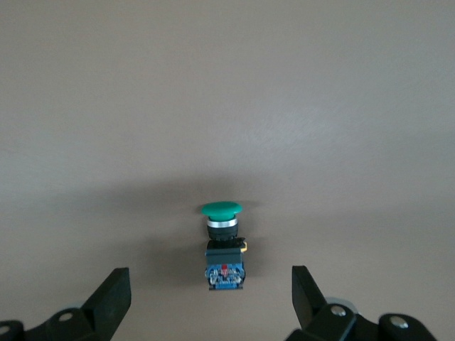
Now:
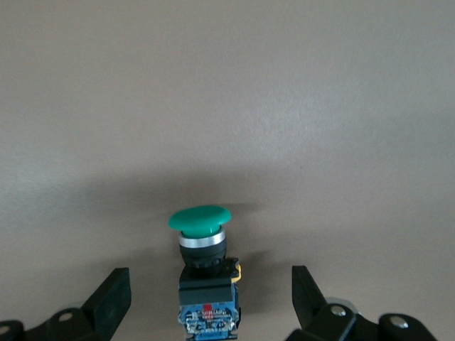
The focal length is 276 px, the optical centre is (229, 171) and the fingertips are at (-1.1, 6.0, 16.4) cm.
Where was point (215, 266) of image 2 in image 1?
[230, 240]
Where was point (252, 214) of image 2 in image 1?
[255, 209]
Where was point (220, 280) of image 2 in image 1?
[233, 250]
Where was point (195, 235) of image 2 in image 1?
[218, 219]
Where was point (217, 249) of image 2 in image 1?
[232, 229]
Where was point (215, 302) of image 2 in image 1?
[229, 263]
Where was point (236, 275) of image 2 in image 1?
[243, 247]
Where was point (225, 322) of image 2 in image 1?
[235, 277]
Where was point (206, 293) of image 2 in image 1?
[224, 258]
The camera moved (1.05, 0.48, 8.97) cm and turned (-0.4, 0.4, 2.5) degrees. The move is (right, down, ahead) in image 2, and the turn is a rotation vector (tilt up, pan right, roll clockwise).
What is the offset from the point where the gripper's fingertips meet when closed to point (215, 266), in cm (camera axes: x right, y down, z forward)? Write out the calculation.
Same point in image 1: (230, 240)
Lens distortion: small
With the camera's turn undone = (230, 240) rotated by (0.4, -0.4, -2.5) degrees = (231, 238)
Parallax in y = 238 - 266 = -28 px
Pixels from centre = 238 - 171 = 67 px
Depth = (focal length · move down - pixels from centre · move ahead) / parallax = (276 · 0.48 - 67 · 8.97) / (-28) = (132.48 - 600.99) / (-28) = -468.51 / (-28) = 16.7 cm
Right of the camera = (x - centre x) · depth / focal length = (215 - 229) · 16.7 / 276 = -0.8 cm
Down from the camera = (y - centre y) · depth / focal length = (266 - 171) · 16.7 / 276 = 5.7 cm
From the fingertips = (right, down, depth) - fingertips = (-0.8, 5.7, 16.7) - (-1.1, 6.0, 16.4) = (0.3, -0.3, 0.3) cm
Between the fingers? yes
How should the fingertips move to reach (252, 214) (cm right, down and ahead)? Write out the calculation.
Same point in image 1: (255, 209)
Lens distortion: small
With the camera's turn undone = (255, 209) rotated by (0.4, -0.4, -2.5) degrees = (255, 206)
Parallax in y = 206 - 214 = -8 px, too small to triangulate
Depth by eye ≈ 18.6 cm
Right of the camera = (x - centre x) · depth / focal length = (252 - 229) · 18.6 / 276 = 1.6 cm
Down from the camera = (y - centre y) · depth / focal length = (214 - 171) · 18.6 / 276 = 2.9 cm
From the fingertips = (right, down, depth) - fingertips = (1.6, 2.9, 18.6) - (-1.1, 6.0, 16.4) = (2.7, -3.1, 2.2) cm
Between the fingers? no
